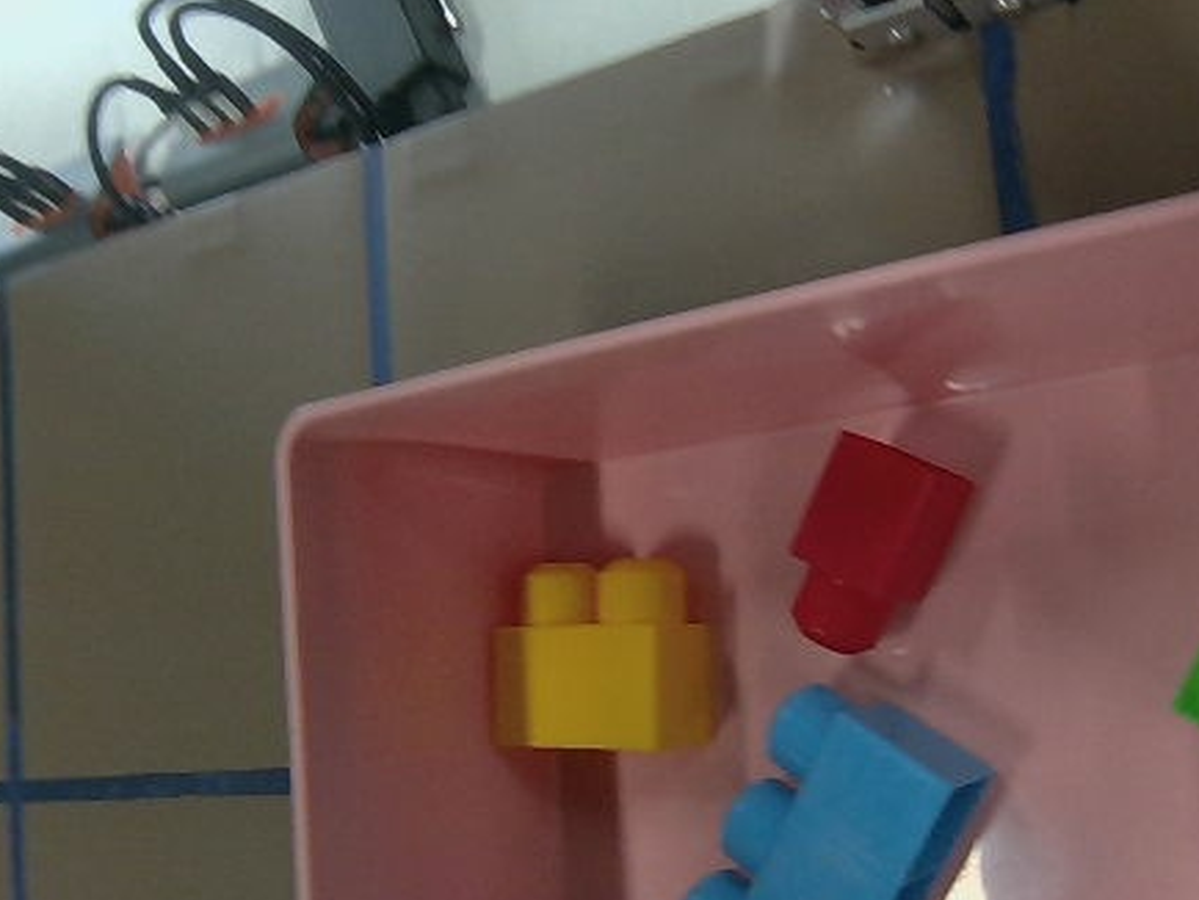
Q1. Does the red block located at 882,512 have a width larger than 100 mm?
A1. no

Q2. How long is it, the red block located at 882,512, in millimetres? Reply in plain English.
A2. Along its longest axis, the red block located at 882,512 measures 59 mm.

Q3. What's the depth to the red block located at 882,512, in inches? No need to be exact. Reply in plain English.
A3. The distance between the lens and the red block located at 882,512 is 14 in.

